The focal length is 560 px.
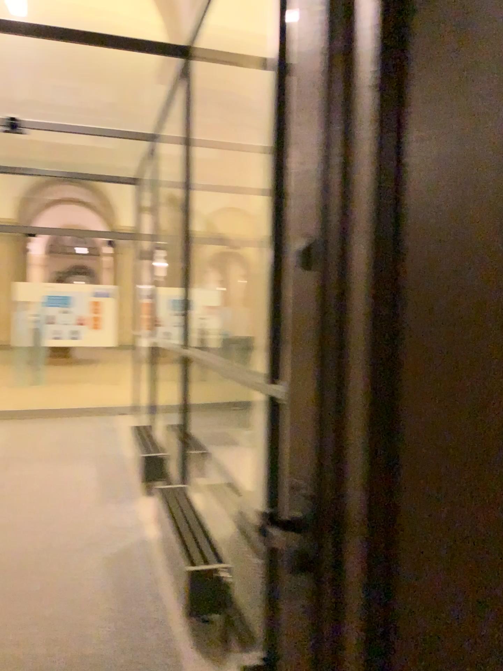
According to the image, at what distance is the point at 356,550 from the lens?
76 cm

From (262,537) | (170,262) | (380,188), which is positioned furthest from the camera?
(170,262)

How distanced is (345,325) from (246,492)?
8.42 feet

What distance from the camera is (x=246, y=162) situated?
3.37m

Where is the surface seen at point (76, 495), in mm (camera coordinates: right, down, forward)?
(-1272, 1218, 4074)

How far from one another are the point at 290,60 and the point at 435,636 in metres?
0.87

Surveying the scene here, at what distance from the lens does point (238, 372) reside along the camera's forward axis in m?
2.35

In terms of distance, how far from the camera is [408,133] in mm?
668

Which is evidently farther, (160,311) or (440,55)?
(160,311)

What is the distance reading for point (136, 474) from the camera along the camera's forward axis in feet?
14.6

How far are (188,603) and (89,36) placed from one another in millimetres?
3487

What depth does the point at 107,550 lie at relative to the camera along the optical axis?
3191 millimetres

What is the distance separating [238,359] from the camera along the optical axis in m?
2.48

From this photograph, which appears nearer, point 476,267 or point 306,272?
point 476,267

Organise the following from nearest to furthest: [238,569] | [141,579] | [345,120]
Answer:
1. [345,120]
2. [238,569]
3. [141,579]

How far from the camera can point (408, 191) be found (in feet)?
2.19

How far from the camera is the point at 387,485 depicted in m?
0.69

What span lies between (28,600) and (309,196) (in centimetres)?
258

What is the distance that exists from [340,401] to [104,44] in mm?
3619

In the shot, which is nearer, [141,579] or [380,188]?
[380,188]

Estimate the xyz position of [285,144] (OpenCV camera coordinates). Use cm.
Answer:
(6, -32, 97)

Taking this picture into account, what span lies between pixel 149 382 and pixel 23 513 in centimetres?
120

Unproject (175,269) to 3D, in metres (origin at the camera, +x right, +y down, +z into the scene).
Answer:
(-0.52, -0.40, 3.88)
